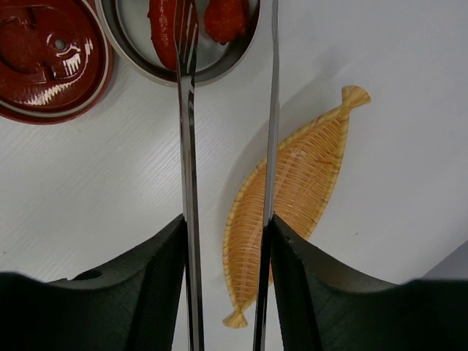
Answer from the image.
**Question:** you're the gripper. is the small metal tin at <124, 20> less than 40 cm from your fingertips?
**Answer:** Yes

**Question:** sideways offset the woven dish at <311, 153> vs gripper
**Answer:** Right by 8.7 cm

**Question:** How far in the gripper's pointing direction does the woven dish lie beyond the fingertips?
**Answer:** 13.7 cm

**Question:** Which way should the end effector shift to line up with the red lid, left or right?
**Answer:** Left

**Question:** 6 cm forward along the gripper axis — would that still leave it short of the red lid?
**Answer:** Yes

